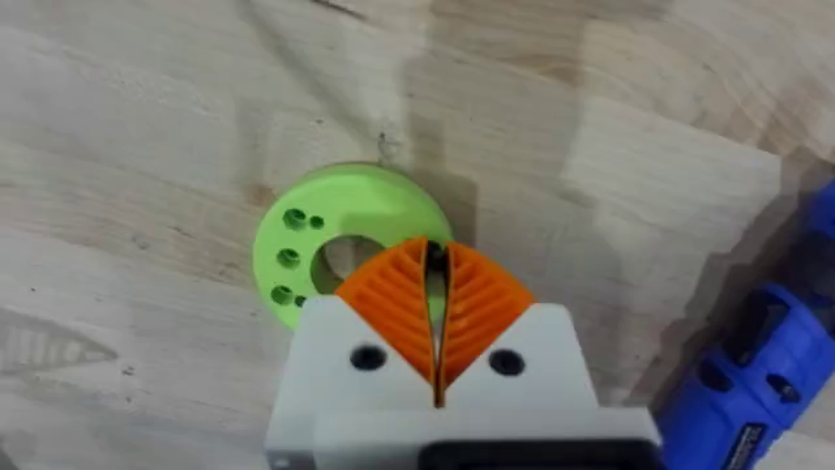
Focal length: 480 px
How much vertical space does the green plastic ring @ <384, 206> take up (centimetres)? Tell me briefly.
I'd say 2.0 cm.
